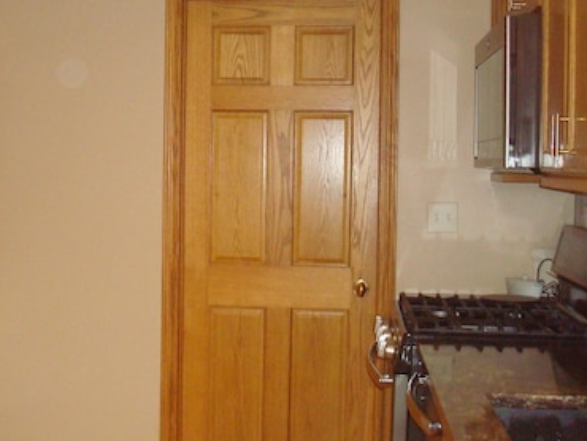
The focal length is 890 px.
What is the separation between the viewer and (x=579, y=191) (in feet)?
6.61

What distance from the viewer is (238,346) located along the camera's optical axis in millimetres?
3440

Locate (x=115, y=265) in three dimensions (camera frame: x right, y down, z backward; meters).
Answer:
(-0.68, 0.17, -3.37)

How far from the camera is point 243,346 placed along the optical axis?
3.44 meters

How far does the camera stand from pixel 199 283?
3.44 metres

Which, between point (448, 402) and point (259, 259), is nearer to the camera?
point (448, 402)

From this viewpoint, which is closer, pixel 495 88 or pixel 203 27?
pixel 495 88

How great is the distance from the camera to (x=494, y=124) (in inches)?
104

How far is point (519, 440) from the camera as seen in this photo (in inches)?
75.3

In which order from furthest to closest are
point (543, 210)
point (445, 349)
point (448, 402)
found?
point (543, 210), point (445, 349), point (448, 402)

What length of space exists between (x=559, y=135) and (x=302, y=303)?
151 cm

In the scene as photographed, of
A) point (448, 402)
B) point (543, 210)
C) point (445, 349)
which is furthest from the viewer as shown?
point (543, 210)

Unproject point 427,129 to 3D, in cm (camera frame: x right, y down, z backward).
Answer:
(49, -34, -334)

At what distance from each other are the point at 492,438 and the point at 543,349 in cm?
86

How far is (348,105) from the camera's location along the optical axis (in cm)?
338

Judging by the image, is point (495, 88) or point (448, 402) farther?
point (495, 88)

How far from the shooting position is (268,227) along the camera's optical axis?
3.43 m

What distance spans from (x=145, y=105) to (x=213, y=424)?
126 centimetres

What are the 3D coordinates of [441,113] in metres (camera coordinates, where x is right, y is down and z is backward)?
(0.54, -0.39, -3.33)

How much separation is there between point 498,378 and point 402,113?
148cm

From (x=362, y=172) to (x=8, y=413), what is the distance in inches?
65.4

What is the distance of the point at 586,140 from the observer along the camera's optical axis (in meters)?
1.89

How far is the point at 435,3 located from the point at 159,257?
1389 mm
